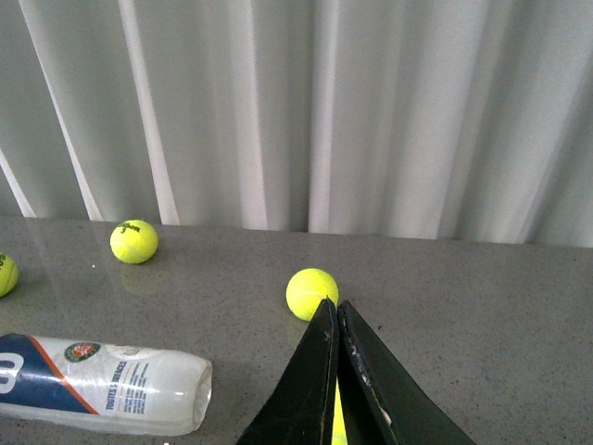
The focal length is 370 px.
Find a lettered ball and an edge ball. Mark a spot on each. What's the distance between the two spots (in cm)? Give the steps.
Lettered ball: at (133, 240), depth ≈ 55.8 cm
Edge ball: at (5, 276), depth ≈ 50.6 cm
Difference in the image plane ≈ 16.4 cm
Depth difference = 55.8 − 50.6 = 5.2 cm
Total distance = √(difference in the image plane² + depth difference²) = √(16.4² + 5.2²) = 17.2 cm
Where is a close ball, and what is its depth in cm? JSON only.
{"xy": [312, 293], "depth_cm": 45.4}
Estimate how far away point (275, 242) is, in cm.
66.0
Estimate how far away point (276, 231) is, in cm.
69.5
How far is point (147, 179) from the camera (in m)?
0.695
